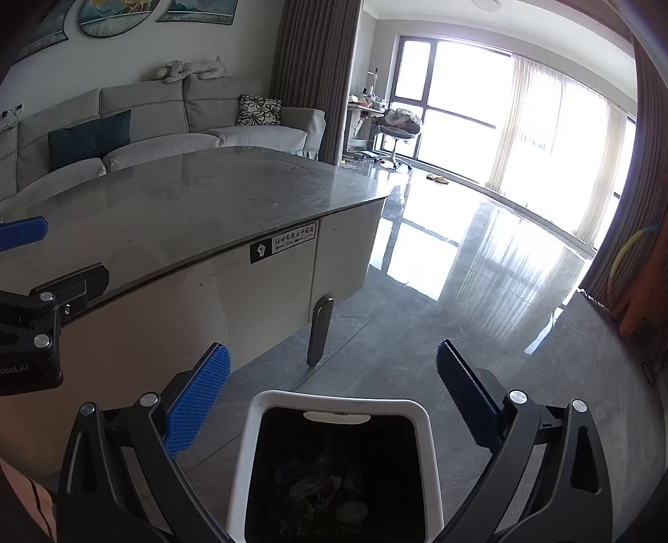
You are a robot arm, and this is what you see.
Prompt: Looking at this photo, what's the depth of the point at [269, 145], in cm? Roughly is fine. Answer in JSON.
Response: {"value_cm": 160}

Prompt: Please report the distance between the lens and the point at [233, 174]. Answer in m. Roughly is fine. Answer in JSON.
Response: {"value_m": 0.52}

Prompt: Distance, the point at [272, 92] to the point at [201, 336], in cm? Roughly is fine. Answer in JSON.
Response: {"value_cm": 273}

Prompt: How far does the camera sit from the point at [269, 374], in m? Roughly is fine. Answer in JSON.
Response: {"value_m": 0.59}

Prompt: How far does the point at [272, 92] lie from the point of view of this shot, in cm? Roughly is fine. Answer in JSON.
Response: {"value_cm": 213}

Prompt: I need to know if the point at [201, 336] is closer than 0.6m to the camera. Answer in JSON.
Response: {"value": true}

